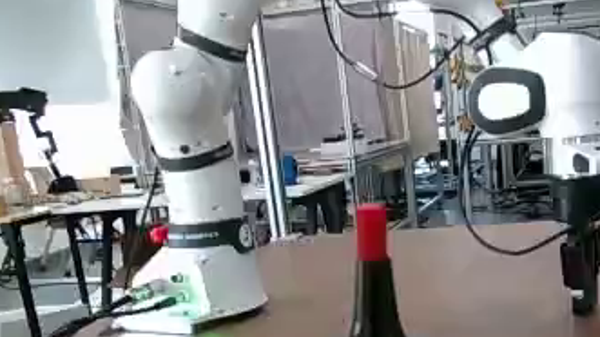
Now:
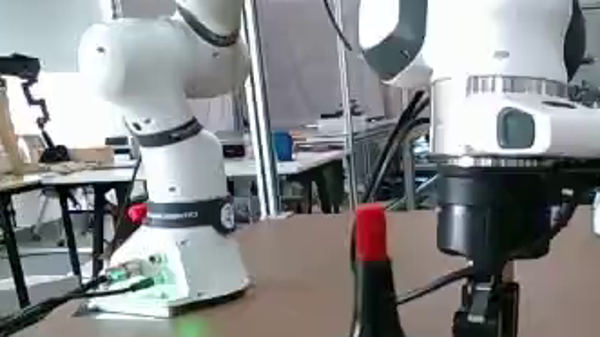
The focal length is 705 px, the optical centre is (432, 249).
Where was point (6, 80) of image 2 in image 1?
[14, 114]
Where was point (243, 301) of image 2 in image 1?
[261, 317]
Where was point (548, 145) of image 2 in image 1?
moved
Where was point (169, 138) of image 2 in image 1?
[189, 162]
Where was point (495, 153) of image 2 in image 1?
moved
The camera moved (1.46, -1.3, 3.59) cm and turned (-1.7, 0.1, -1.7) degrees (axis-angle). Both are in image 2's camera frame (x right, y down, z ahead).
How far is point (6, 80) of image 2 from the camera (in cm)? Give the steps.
Same point in image 1: (14, 114)
Lens distortion: small
With the camera's turn undone = (14, 114) rotated by (1.7, -0.1, 1.7) degrees = (14, 80)
Parallax in x = 14 - 6 = 8 px, too small to triangulate
Depth ≈ 321.3 cm
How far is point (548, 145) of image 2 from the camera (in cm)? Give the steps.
Same point in image 1: it moved, so can't triangulate
Depth ≈ 38.9 cm
